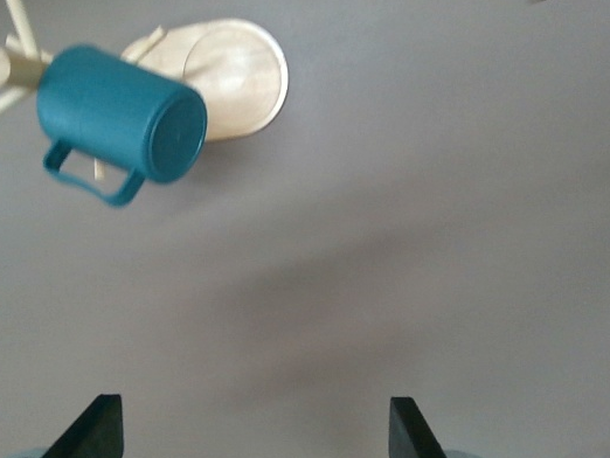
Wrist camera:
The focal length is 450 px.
**Question:** Figure out the depth difference between the spot at x=150, y=266 and the closer cup at x=119, y=124
In inches, please.
**Answer:** 11.5 inches

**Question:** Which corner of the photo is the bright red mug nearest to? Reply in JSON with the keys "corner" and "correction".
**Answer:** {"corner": "top left", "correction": "The mug is teal blue, not bright red."}

**Question:** The spot at x=347, y=393 from the cup at x=119, y=124, distance, in inches?
**Answer:** 19.9 inches

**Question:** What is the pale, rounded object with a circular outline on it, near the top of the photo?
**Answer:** It looks like the wooden base of a stand or rack.

**Question:** Does the spot at x=347, y=393 fall at a range of less than 35 inches from the camera? Return a boolean.
**Answer:** true

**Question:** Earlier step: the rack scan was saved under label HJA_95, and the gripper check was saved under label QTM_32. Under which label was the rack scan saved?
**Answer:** HJA_95

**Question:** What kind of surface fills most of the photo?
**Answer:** A plain, smooth grey surface

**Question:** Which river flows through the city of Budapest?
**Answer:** The Danube

